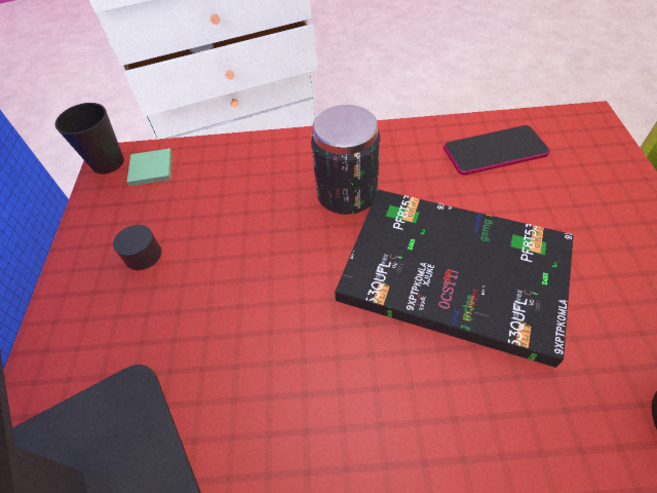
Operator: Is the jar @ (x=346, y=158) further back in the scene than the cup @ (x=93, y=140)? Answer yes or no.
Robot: No.
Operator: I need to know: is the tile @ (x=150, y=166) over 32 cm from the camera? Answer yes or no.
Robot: Yes.
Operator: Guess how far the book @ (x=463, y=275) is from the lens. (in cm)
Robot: It's about 52.4 cm away.
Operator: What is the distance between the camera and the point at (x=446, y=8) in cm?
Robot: Looks like 231.9 cm.
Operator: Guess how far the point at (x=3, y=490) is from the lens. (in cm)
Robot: Somewhere near 29.1 cm.
